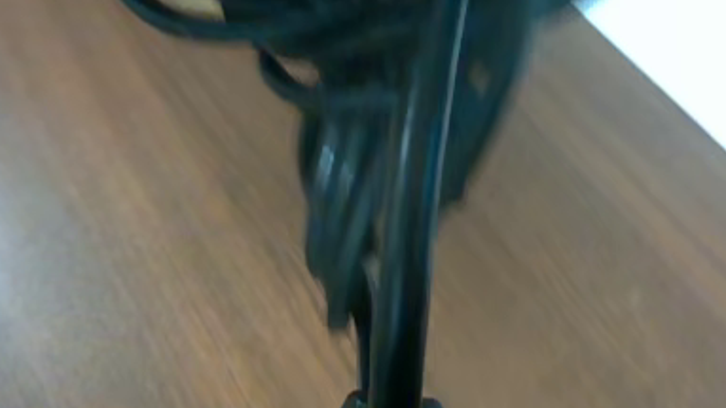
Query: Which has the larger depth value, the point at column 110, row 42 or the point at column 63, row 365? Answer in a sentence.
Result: From the camera's viewpoint, the farther of the point at column 110, row 42 and the point at column 63, row 365 is the point at column 110, row 42.
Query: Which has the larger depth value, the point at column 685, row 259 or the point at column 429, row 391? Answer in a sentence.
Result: From the camera's viewpoint, the farther of the point at column 685, row 259 and the point at column 429, row 391 is the point at column 685, row 259.
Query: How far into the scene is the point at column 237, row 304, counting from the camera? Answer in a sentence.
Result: The point at column 237, row 304 appears at a camera distance of 44.8 centimeters.
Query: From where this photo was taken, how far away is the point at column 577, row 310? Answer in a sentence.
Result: The estimated depth of the point at column 577, row 310 from the camera is 46.9 centimeters.
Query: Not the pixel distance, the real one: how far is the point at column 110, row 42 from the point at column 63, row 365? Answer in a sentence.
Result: From the point at column 110, row 42 to the point at column 63, row 365 it is 29.6 centimeters.
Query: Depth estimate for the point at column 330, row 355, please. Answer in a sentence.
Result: The point at column 330, row 355 has a depth from the camera of 43.3 centimeters.
